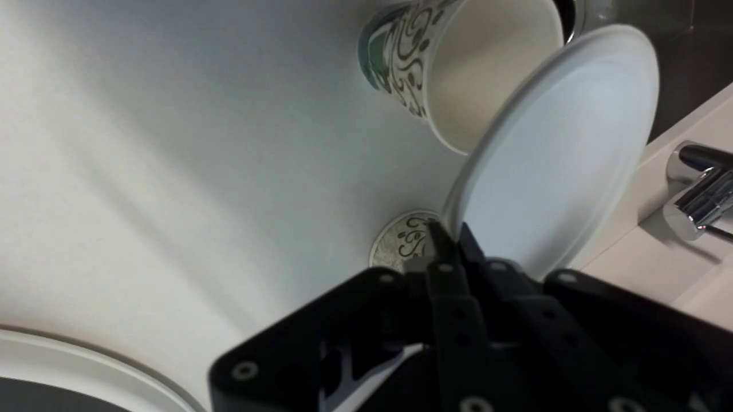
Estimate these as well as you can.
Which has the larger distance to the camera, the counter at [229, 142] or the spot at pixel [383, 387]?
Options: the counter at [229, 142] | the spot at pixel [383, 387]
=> the counter at [229, 142]
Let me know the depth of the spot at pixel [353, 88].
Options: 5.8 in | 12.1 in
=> 12.1 in
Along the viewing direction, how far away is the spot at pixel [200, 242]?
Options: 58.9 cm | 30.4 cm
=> 30.4 cm
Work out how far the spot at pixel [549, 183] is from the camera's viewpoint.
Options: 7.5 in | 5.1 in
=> 7.5 in
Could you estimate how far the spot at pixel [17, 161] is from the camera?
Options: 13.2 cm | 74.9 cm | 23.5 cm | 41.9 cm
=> 23.5 cm
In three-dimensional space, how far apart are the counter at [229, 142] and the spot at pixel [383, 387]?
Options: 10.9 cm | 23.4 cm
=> 23.4 cm
